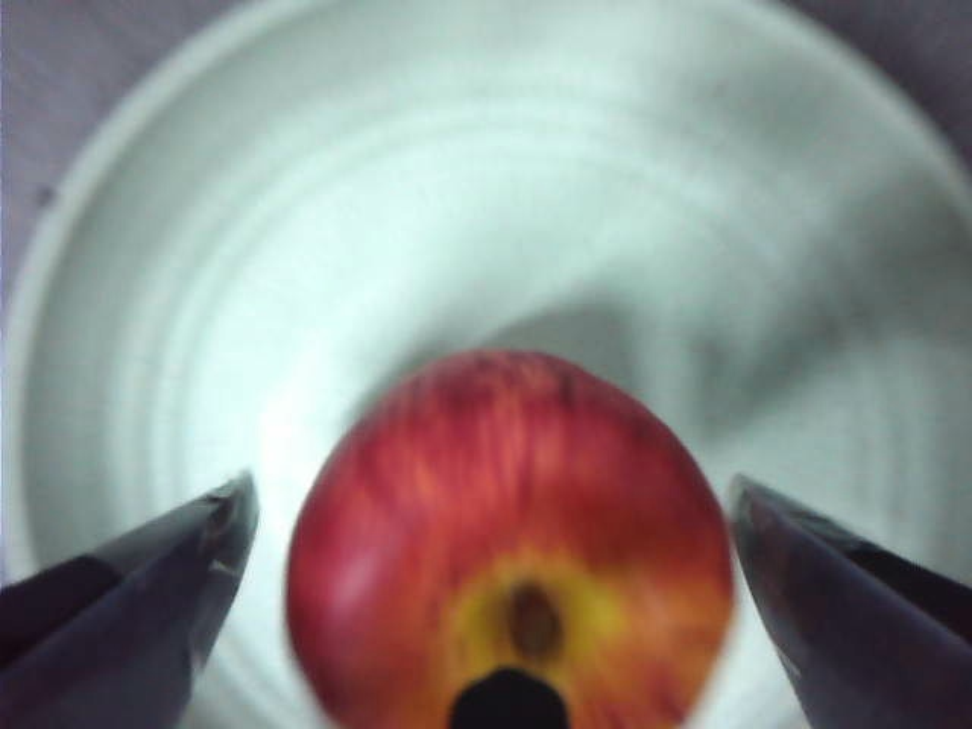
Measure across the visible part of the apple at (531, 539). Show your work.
Real size ≈ 5.8 cm
Edge pixels: (292, 539), (728, 539)
Apparent size = 728 - 292 = 436 px
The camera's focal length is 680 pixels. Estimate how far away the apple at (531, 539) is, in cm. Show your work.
Depth = focal length × real size / apparent size = 680 × 5.8 / 436 = 9.0 cm
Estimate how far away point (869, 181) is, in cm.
13.4
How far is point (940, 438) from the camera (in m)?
0.134
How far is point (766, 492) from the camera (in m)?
0.125
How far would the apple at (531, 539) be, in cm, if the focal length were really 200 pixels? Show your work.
Depth = focal length × real size / apparent size = 200 × 5.8 / 436 = 2.7 cm
